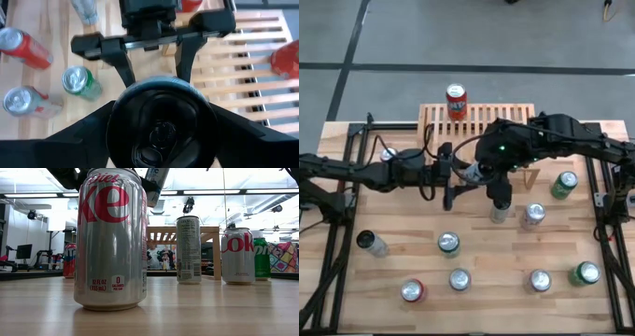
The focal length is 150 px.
Relative to the gripper, how far over to the left or right is the dark lid at (x=160, y=121) in cm? Just the number. Count right as positive.
=> -0.4
